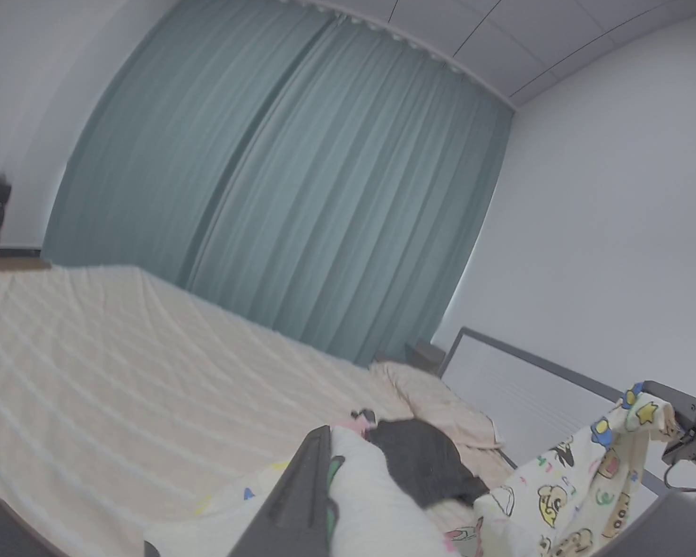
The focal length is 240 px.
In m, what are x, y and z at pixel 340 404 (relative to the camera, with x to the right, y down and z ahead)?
(-0.021, 0.428, 0.771)

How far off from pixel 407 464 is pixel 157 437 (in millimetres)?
501

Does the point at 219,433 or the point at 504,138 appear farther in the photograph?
the point at 504,138

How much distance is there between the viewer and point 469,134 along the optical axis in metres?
1.739

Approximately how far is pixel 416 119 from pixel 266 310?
173.4 centimetres

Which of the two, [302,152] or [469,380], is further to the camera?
[302,152]

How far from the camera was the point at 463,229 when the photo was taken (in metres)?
1.773

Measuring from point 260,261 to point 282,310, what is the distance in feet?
1.130

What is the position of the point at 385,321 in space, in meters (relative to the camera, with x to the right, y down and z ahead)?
(0.266, 0.302, 1.715)

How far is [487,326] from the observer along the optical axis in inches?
51.06

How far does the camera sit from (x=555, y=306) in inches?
36.26

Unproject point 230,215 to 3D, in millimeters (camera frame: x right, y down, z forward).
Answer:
(-734, -414, 1440)

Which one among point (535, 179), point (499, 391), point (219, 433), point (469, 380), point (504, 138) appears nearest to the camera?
point (219, 433)

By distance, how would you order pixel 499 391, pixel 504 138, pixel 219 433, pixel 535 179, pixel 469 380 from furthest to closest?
pixel 504 138
pixel 535 179
pixel 469 380
pixel 499 391
pixel 219 433

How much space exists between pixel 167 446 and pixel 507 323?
1.450 m

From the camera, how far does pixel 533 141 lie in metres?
1.477

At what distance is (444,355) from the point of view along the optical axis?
1.525 metres

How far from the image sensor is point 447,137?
67.03 inches

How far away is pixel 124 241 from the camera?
1.291 metres

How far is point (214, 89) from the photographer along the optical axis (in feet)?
4.488

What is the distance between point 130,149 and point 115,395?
1.867 metres

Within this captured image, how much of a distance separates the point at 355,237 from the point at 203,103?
1.446 metres
